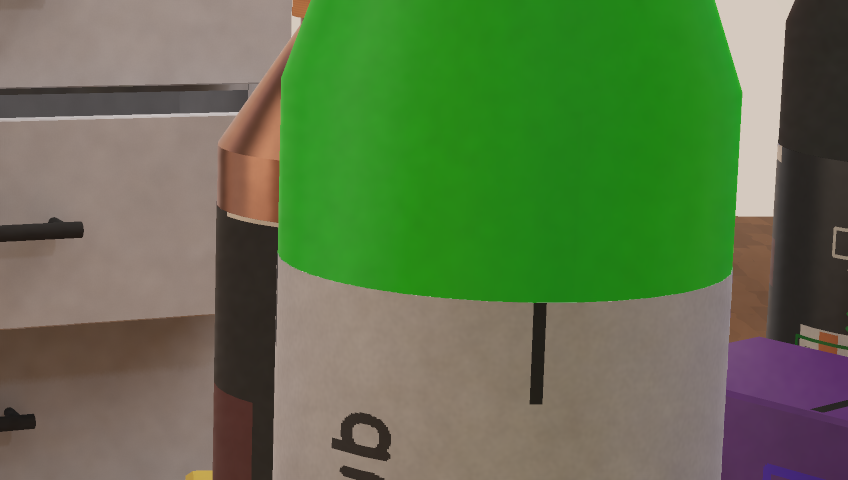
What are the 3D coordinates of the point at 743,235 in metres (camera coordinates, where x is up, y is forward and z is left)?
(0.010, 4.839, -0.727)

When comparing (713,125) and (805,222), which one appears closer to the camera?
(713,125)

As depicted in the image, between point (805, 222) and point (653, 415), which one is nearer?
point (653, 415)

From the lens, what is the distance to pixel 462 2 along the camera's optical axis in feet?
0.82

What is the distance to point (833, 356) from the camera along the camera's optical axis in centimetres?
35.7

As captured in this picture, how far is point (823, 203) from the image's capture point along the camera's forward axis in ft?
1.28

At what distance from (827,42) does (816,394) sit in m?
0.08

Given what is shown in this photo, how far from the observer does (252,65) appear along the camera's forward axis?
1513mm

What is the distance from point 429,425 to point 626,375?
25mm

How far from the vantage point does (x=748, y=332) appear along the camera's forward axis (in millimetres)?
3829

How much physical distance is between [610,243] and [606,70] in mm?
21

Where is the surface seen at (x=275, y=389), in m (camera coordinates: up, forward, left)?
(-0.020, 0.281, 0.020)

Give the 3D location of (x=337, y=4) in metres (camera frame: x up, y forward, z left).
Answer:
(0.029, 0.263, 0.011)

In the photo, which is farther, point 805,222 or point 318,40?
point 805,222

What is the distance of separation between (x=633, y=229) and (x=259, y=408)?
9.63 inches

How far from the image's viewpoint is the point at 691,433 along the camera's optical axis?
0.27 meters

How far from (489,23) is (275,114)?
23.5 centimetres

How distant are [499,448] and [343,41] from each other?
2.08 inches

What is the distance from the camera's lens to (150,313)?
4.870 ft

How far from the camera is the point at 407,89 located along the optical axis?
25.2 cm

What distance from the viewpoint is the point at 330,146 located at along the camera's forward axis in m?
0.26
